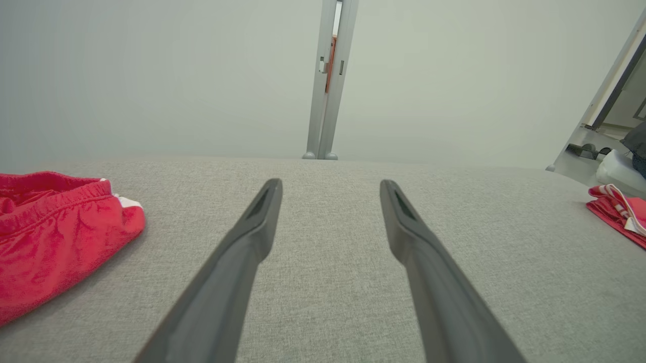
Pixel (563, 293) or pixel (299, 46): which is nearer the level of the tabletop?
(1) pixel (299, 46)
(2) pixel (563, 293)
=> (2)
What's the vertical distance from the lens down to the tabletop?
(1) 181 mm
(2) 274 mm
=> (1)
